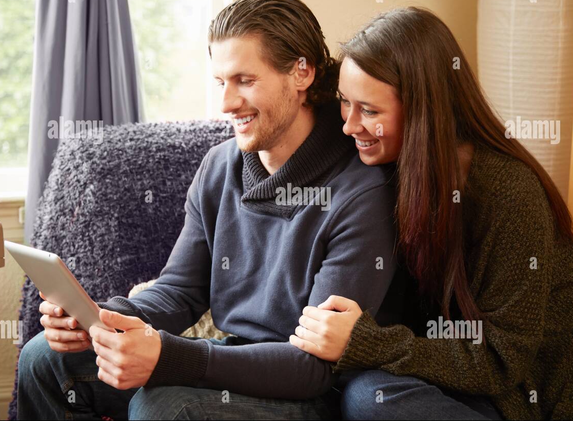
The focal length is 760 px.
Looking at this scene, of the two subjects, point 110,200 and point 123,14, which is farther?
point 123,14

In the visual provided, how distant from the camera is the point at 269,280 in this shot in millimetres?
1573

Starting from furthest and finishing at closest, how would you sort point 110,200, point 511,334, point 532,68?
point 532,68 > point 110,200 > point 511,334

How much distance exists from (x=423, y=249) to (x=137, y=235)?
2.91 feet

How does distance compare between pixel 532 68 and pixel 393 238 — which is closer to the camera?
pixel 393 238

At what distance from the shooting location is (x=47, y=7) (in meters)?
2.37

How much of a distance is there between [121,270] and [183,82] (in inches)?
38.9

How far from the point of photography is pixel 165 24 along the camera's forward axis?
271cm

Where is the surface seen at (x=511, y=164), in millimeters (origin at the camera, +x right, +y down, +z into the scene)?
(445, -90, 1492)

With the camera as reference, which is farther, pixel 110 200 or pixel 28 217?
pixel 28 217

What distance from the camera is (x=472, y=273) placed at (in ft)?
4.91

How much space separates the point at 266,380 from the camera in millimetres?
1384

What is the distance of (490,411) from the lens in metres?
1.46

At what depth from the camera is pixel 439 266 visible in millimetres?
1489

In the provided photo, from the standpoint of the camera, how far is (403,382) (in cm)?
138

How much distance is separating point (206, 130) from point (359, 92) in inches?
30.8

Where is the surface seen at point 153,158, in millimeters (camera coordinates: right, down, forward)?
(-364, -141, 2085)

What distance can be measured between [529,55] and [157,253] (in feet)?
4.28

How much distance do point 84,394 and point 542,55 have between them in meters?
1.69

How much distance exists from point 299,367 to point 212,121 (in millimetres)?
1072

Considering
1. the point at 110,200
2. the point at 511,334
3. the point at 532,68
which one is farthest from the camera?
the point at 532,68

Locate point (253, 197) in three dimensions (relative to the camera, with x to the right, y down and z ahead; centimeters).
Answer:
(-7, -3, 164)

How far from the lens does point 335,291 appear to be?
145 cm
